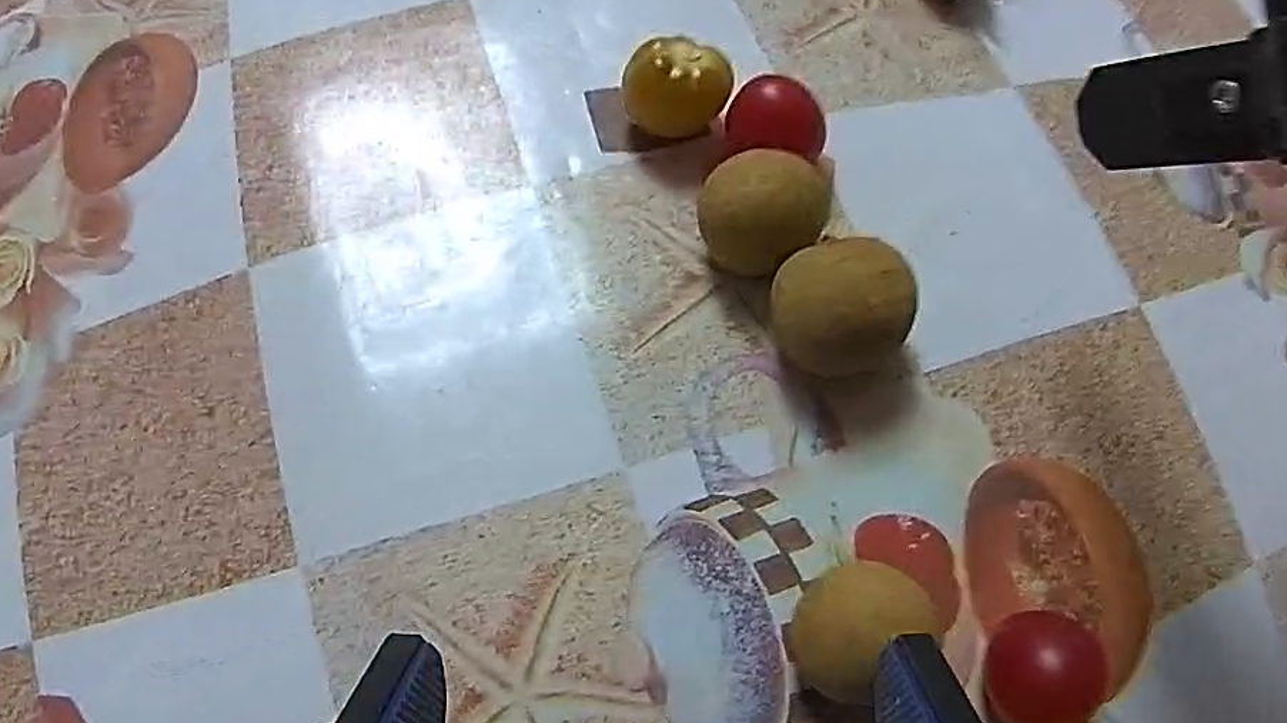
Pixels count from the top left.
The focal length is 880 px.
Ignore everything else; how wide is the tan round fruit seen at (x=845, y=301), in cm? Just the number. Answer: 2.7
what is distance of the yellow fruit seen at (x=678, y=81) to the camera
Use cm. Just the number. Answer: 17.4
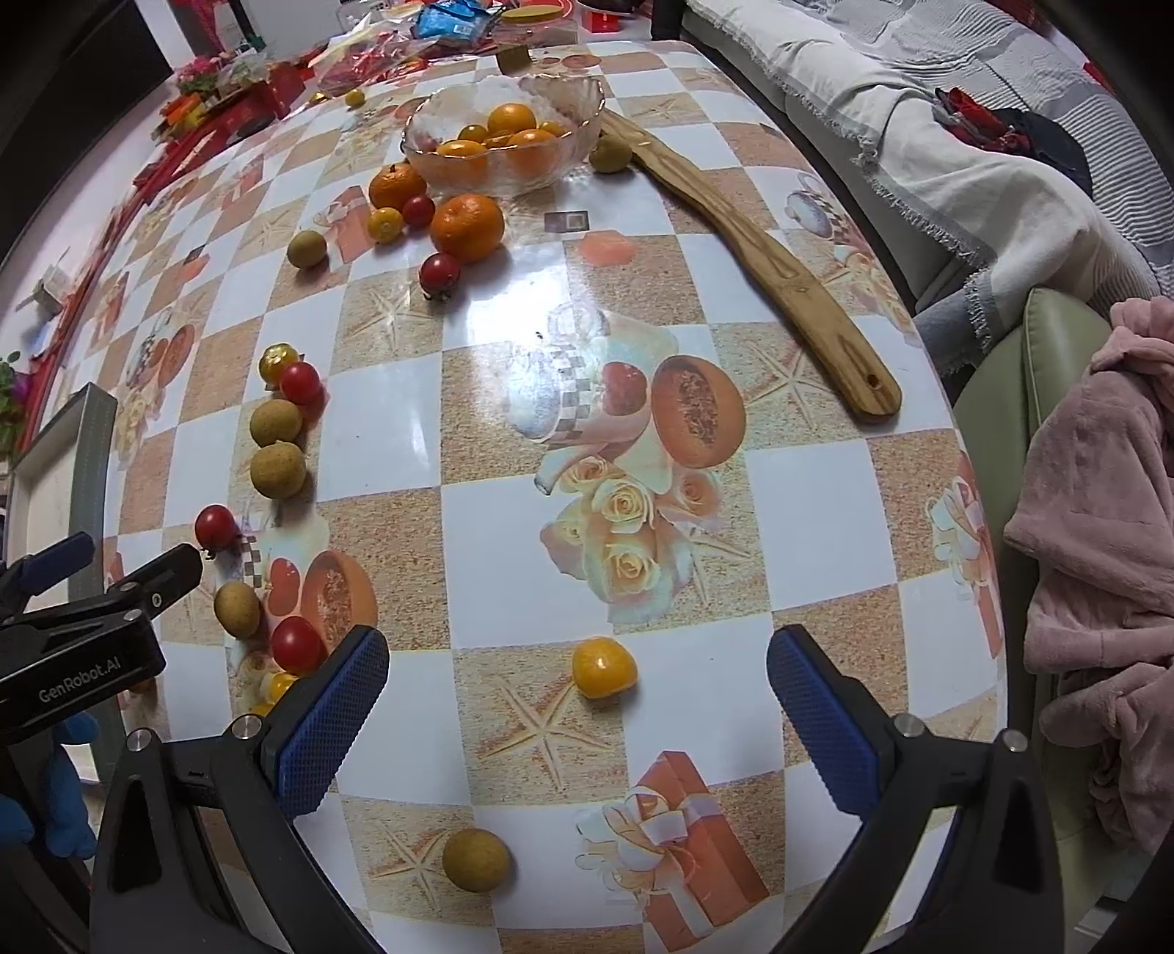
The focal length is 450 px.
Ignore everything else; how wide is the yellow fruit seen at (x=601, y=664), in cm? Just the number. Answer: 2.1
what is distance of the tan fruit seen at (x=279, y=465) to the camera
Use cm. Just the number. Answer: 16.4
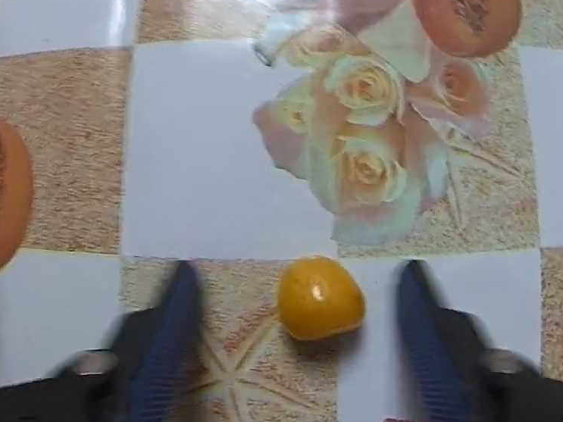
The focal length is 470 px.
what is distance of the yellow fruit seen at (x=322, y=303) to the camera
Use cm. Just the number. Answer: 11.0
